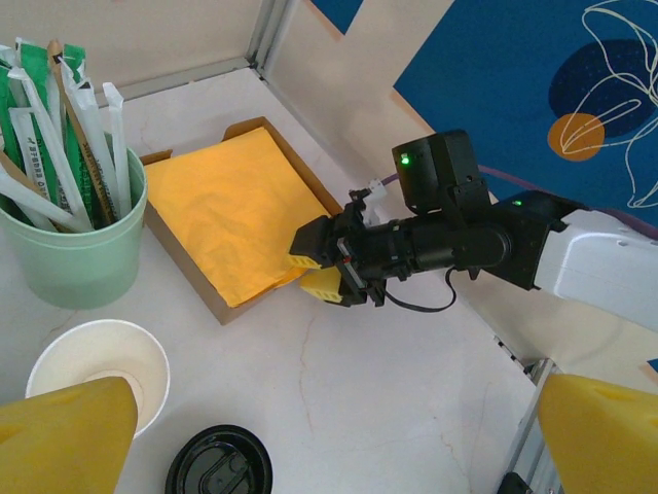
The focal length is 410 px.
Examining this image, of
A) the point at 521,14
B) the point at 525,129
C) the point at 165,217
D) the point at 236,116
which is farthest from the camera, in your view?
the point at 236,116

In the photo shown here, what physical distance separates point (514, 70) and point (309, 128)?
36.9 centimetres

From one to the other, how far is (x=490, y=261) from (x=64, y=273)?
1.156ft

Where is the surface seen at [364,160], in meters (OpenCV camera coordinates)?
(0.061, -0.152, 0.715)

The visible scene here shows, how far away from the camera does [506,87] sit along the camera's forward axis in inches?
20.34

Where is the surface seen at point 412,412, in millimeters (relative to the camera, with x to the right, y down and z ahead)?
(106, 211, 513)

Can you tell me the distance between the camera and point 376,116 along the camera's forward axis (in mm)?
658

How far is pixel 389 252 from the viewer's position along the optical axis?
392mm

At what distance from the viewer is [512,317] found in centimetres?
67.5

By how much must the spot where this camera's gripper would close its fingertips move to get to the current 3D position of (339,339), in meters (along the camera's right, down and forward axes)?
(0.011, 0.084, 0.425)

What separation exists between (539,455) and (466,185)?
1.457ft

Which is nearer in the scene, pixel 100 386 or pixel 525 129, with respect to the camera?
pixel 100 386

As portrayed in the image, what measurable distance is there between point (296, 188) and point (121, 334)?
0.996ft

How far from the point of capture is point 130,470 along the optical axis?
1.196 ft

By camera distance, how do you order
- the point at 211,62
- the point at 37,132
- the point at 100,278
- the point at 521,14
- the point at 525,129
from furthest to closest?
the point at 211,62 → the point at 525,129 → the point at 521,14 → the point at 100,278 → the point at 37,132

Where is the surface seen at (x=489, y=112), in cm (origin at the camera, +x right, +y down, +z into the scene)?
(21.7, -18.0, 54.3)

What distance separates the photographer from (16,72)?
0.851 feet

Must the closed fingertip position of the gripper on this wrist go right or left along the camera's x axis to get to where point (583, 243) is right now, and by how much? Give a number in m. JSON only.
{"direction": "right", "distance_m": 0.171}

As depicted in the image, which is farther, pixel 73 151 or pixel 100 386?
pixel 73 151

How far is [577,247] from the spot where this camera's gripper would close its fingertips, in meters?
0.251

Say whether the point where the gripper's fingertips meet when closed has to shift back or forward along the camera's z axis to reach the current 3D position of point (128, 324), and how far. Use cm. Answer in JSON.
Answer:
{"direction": "forward", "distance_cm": 21.0}

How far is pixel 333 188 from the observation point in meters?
0.643

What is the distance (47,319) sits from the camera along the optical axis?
1.283 ft

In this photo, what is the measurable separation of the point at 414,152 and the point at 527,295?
1.306ft

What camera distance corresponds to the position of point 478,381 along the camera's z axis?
0.582m

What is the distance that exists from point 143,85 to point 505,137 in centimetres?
52.0

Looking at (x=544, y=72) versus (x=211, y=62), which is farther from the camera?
(x=211, y=62)
